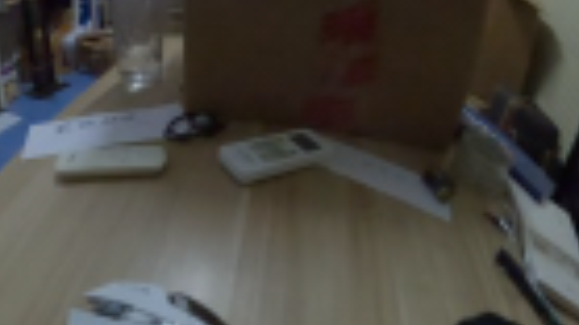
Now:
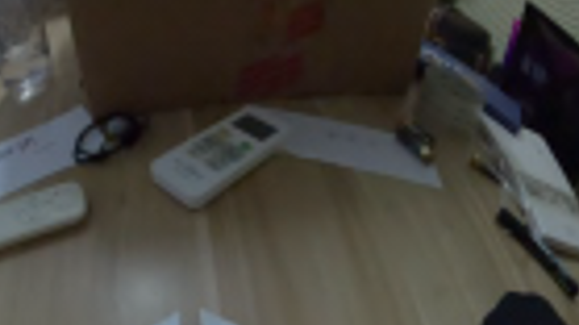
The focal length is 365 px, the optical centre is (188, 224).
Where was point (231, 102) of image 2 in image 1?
[293, 124]
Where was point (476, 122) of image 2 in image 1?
[500, 182]
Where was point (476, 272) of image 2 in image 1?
[461, 288]
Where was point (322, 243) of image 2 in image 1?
[332, 229]
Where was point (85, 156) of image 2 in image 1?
[173, 135]
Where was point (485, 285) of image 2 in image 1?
[467, 300]
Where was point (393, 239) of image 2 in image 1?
[392, 243]
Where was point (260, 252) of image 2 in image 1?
[282, 221]
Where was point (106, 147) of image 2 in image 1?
[190, 132]
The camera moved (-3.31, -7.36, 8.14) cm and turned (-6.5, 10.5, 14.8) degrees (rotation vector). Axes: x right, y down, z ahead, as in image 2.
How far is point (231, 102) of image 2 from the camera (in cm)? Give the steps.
Same point in image 1: (293, 124)
Lens distortion: too large to triangulate
Depth by eye ~ 37.6 cm
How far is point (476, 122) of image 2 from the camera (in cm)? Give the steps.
Same point in image 1: (500, 182)
Lens distortion: too large to triangulate
Depth by eye ~ 34.7 cm
